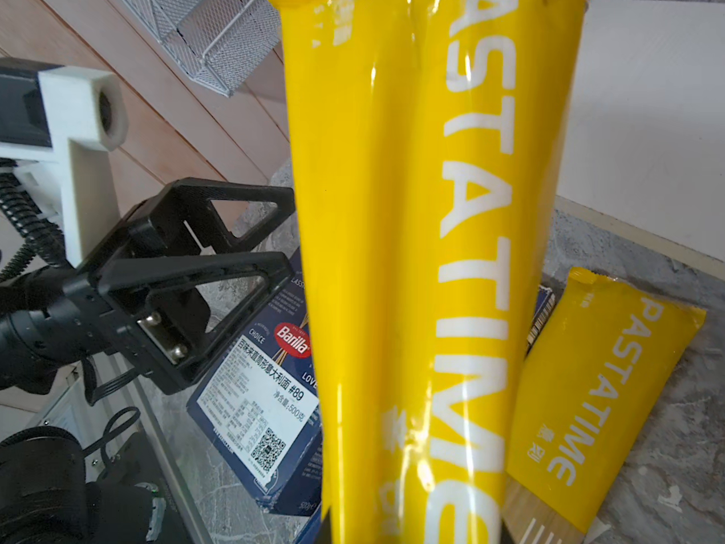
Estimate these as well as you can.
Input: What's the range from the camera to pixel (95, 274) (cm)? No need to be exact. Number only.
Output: 21
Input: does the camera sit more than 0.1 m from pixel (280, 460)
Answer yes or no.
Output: Yes
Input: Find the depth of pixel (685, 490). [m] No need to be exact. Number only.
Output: 0.20
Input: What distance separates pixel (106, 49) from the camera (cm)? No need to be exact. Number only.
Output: 51
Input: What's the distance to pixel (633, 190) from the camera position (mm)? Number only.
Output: 244
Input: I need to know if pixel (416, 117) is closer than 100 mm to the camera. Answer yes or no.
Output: Yes
